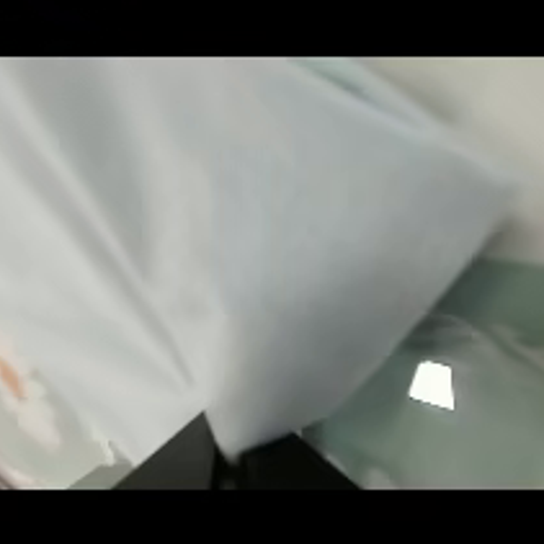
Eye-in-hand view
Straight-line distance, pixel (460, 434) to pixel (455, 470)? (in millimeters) Around 14 millimeters.
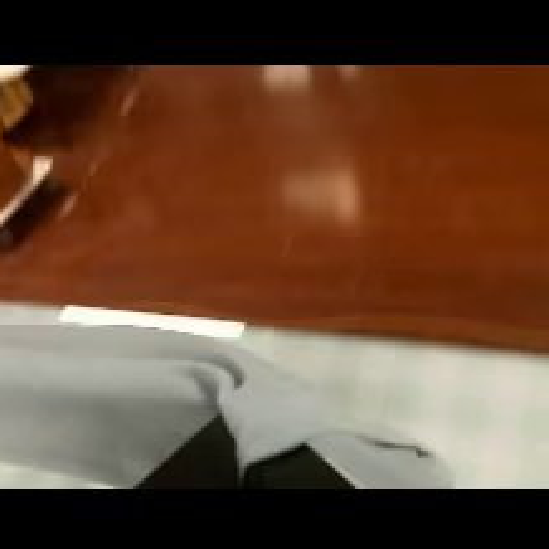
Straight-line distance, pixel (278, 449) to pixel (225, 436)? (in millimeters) Around 18 millimeters.
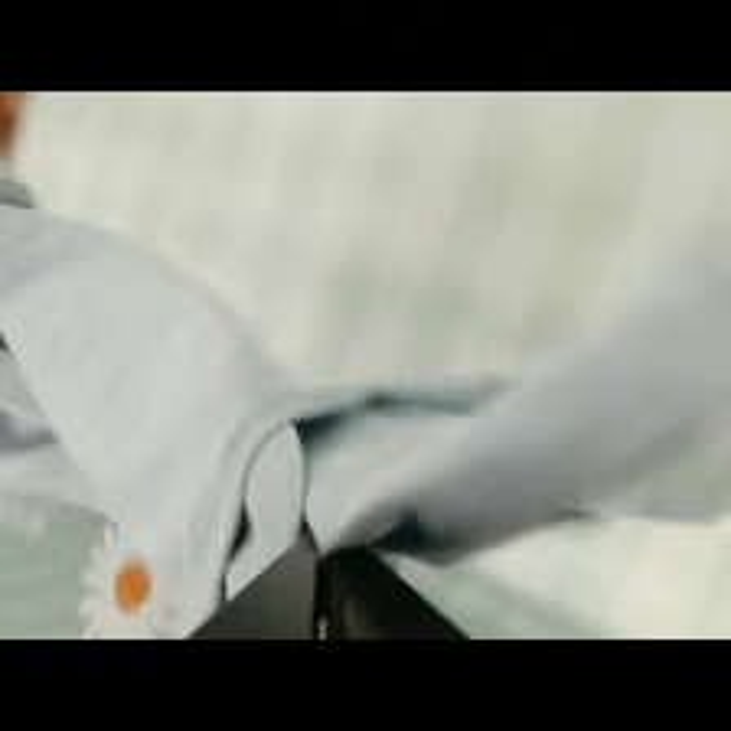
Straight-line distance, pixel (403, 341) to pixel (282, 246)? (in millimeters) Around 126 millimeters.
